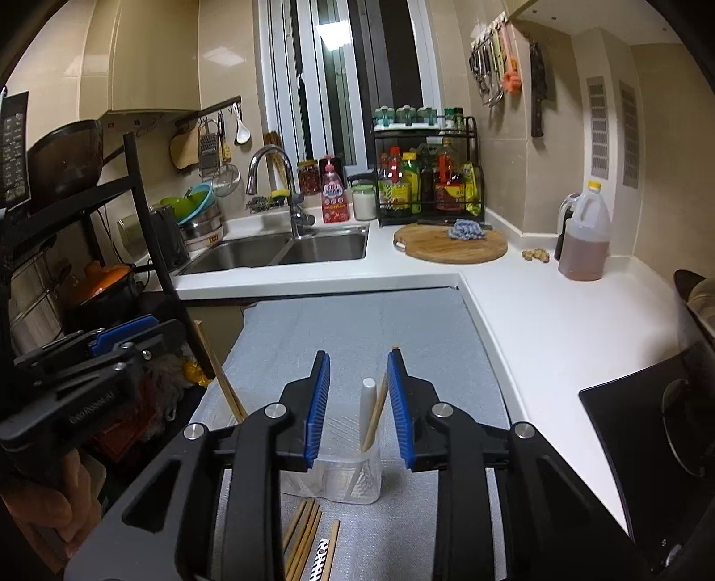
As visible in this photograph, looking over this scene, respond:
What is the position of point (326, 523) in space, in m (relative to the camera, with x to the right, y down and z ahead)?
(-0.035, 0.269, 0.234)

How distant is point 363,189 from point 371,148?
0.758 feet

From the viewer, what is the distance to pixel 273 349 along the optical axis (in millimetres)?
525

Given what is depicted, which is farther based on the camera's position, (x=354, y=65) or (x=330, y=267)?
(x=354, y=65)

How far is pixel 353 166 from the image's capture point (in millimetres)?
1145

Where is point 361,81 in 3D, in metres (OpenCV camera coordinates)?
(0.017, -0.925, 0.943)

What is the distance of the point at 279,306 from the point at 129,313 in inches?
18.03

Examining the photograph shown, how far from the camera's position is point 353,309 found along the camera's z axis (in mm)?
619

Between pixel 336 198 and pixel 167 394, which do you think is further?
pixel 336 198

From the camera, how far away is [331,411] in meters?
0.386

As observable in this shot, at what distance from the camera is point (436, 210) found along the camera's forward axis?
97.3cm

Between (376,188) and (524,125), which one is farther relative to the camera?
(376,188)

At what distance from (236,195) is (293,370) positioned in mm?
995

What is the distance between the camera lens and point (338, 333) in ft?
1.804

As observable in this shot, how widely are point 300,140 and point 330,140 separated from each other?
0.151 metres

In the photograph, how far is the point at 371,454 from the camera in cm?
19.1

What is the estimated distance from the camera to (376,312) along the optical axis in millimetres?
599

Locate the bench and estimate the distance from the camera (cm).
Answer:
(536, 322), 42.5 cm
